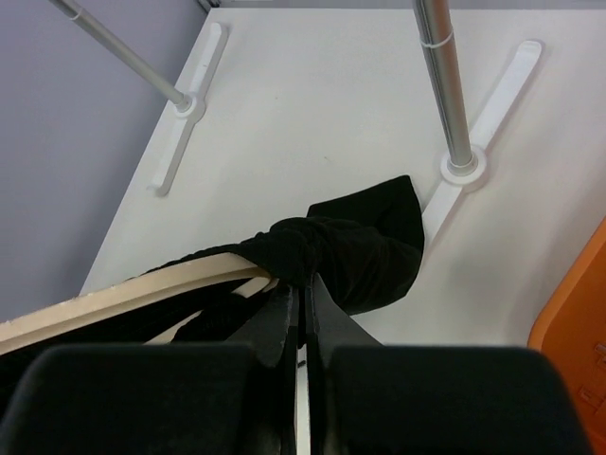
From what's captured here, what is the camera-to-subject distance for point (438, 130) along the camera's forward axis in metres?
0.513

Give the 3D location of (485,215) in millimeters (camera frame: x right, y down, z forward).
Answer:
(222, -20, 460)

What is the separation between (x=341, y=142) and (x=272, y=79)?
201 mm

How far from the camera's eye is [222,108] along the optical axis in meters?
0.694

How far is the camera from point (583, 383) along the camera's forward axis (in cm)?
36.6

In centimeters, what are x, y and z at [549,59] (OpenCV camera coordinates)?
(31.6, -22.4, 47.7)

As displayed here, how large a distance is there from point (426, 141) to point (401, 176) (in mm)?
62

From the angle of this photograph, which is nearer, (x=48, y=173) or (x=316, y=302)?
(x=316, y=302)

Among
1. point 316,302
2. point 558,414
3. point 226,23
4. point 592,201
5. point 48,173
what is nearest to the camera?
point 558,414

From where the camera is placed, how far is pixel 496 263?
44.1cm

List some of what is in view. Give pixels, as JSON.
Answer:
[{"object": "shorts", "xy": [365, 242]}]

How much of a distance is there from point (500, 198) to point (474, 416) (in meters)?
0.488

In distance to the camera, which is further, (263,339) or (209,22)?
(209,22)

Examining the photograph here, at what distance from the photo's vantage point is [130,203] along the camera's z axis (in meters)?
0.731

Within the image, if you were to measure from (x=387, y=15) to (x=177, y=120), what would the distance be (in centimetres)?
41.8

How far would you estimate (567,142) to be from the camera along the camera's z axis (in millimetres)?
443

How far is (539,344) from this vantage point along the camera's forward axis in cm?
26.6

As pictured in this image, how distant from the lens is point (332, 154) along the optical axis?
0.571m
